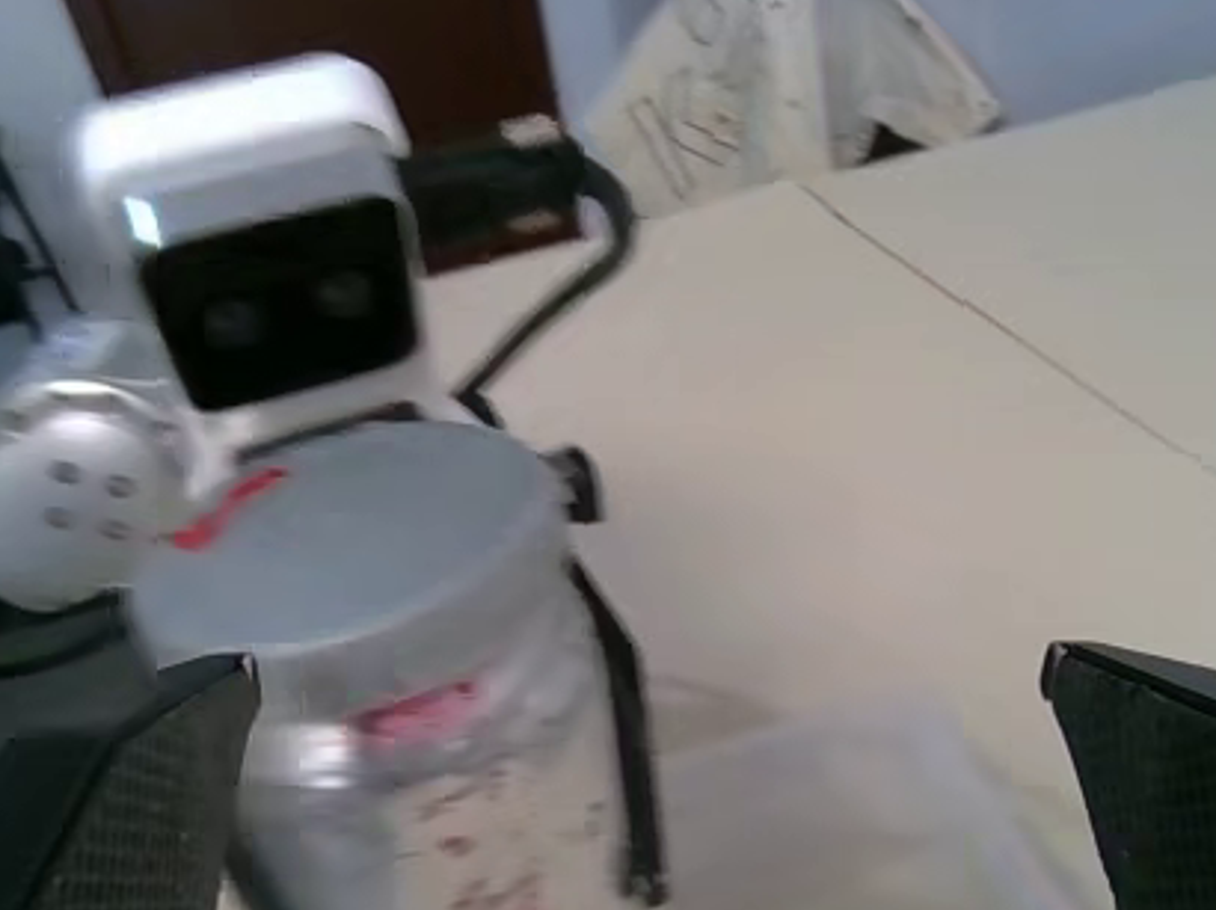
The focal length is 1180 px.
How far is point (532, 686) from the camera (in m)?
0.130
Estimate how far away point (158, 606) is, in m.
0.135
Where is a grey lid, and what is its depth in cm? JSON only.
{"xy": [384, 567], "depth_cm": 12.9}
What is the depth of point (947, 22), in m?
1.218
